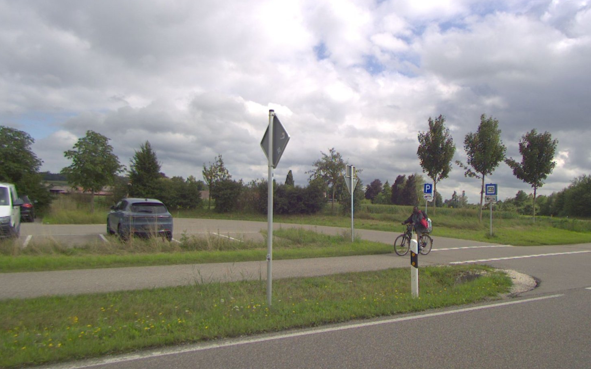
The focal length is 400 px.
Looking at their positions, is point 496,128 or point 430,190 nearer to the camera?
point 496,128

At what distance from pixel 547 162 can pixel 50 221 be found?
106 ft

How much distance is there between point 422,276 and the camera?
1011cm

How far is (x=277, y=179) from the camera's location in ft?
112

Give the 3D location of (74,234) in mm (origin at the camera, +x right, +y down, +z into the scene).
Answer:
(-8597, 1887, 15529)

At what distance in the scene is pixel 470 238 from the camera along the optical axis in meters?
19.9

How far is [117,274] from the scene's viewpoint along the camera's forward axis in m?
8.52

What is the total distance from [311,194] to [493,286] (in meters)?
25.4

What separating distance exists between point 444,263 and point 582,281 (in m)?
3.17

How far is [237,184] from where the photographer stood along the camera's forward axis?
3479 cm

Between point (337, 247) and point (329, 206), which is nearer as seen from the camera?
point (337, 247)

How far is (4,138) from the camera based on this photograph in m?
26.0

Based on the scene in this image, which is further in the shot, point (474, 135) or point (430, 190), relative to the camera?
point (430, 190)

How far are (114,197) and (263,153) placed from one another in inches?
1407

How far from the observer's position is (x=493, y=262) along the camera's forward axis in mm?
11596

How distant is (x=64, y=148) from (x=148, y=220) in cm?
1413

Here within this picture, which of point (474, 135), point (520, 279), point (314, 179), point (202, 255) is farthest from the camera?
point (314, 179)

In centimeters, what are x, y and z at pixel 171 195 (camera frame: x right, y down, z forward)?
(-1116, 96, 3597)

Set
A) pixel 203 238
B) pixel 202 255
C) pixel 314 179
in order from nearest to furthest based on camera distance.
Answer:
pixel 202 255
pixel 203 238
pixel 314 179

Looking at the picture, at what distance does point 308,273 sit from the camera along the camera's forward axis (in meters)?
9.34

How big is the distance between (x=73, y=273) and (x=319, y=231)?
38.4 ft

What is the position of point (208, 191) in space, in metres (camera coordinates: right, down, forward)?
(-7.45, 0.58, 34.26)

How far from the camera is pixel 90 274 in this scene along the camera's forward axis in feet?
27.7
